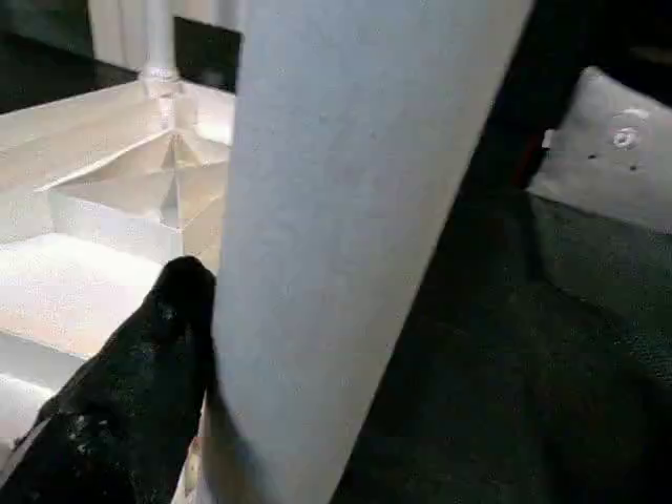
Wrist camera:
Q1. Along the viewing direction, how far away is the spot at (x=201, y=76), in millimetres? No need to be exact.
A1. 815 millimetres

